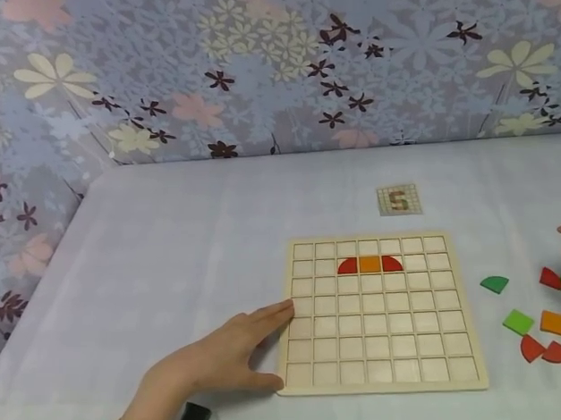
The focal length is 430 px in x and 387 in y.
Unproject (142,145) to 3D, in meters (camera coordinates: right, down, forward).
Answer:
(-0.235, -0.124, 0.767)

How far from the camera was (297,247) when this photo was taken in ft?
1.978

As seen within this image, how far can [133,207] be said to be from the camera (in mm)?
742

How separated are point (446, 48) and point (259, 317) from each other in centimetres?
42.4

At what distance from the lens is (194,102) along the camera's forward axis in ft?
2.151

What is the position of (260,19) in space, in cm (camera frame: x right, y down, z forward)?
(-2.4, -25.5, 51.6)

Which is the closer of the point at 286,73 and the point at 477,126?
the point at 286,73

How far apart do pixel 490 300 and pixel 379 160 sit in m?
0.309

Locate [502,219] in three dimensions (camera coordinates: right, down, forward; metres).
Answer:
(0.304, 0.014, 0.566)

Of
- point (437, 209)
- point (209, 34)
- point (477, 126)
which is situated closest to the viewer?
point (209, 34)

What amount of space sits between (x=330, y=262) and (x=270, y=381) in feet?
0.601

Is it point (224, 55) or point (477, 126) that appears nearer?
point (224, 55)

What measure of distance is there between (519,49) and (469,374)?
0.429m

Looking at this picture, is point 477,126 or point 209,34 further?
point 477,126

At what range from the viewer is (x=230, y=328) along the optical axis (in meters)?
0.471

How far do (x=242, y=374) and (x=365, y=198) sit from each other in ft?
1.098

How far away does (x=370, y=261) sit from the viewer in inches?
22.16

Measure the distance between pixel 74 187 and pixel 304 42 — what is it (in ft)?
1.542

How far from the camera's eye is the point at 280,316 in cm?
51.0

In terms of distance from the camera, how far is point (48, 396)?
52.1cm

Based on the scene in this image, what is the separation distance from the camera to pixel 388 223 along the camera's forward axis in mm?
606

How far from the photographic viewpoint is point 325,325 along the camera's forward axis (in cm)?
51.6

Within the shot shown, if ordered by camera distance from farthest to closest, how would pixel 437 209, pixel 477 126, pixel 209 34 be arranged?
pixel 477 126 > pixel 437 209 > pixel 209 34
